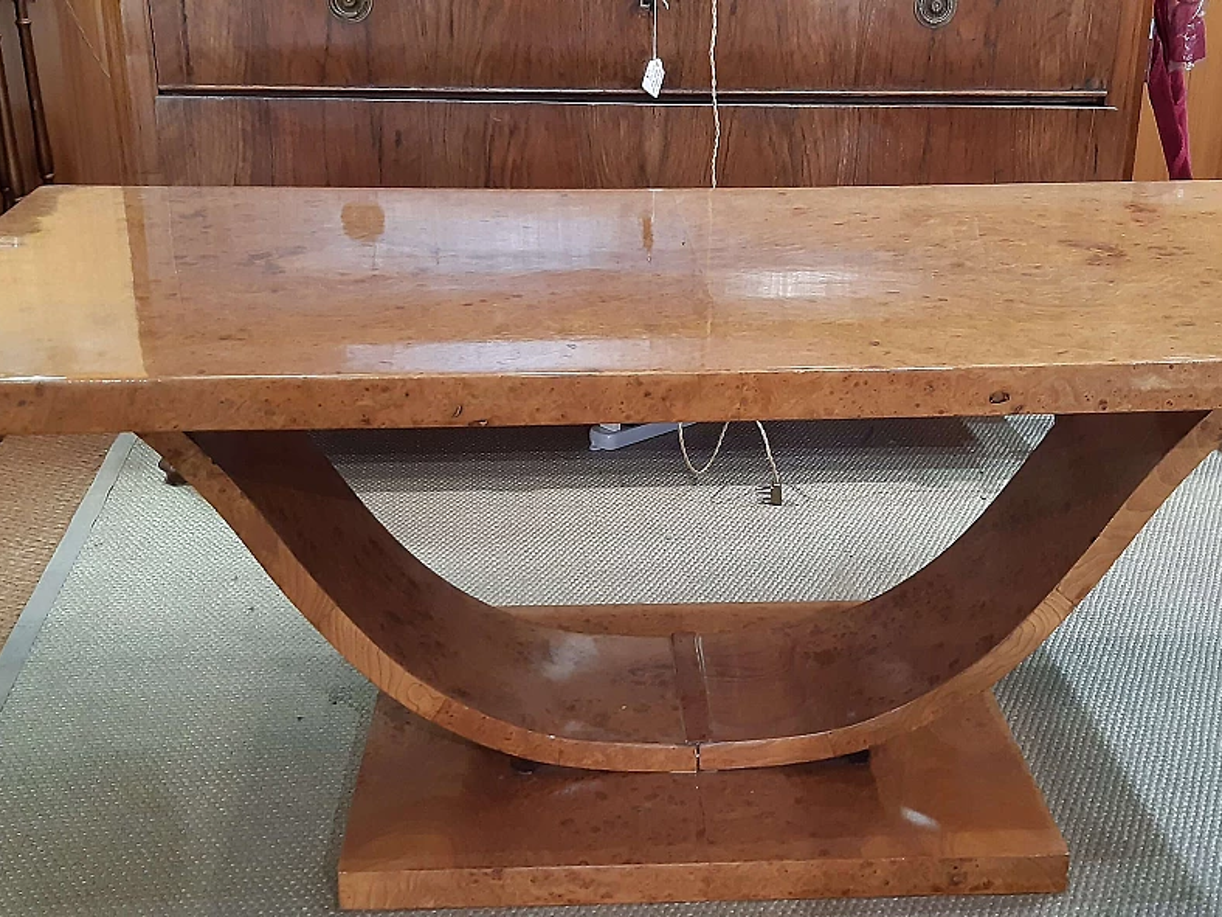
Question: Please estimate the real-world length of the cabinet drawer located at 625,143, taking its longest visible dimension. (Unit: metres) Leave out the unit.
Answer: 1.61

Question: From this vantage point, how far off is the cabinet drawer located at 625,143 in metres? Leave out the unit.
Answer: 3.40

